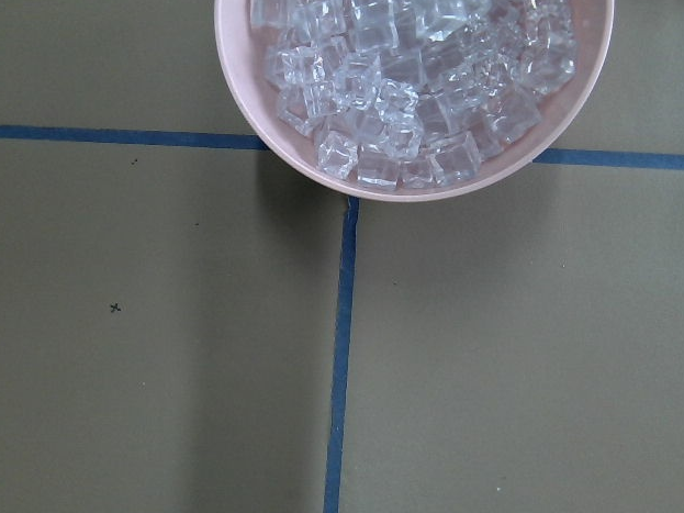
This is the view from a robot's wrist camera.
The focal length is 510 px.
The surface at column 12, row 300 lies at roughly 377 mm from the camera.
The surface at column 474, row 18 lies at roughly 288 mm from the camera.
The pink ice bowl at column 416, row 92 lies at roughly 293 mm from the camera.
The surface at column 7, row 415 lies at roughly 375 mm from the camera.
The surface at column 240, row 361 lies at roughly 363 mm from the camera.
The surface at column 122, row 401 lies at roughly 369 mm from the camera.
